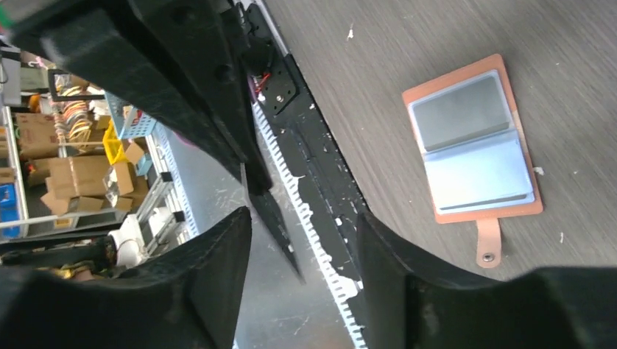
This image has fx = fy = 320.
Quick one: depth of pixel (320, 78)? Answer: 47.5 centimetres
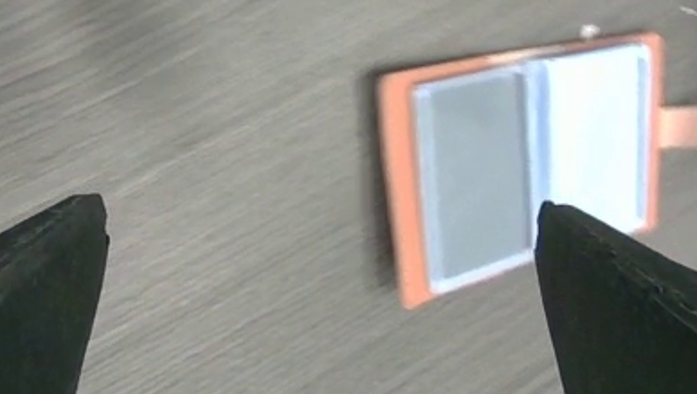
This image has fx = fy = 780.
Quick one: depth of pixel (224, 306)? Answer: 33.5 centimetres
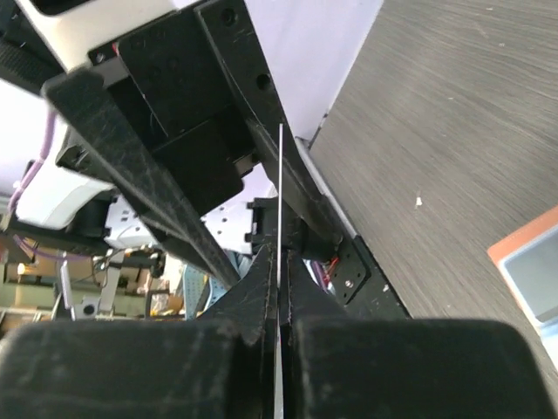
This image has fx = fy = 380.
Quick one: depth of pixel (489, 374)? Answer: 3.1 centimetres
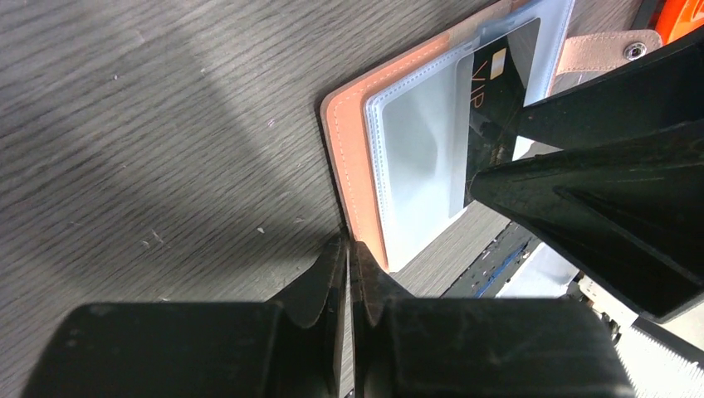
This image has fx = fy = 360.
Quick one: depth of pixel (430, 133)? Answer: 14.4 centimetres
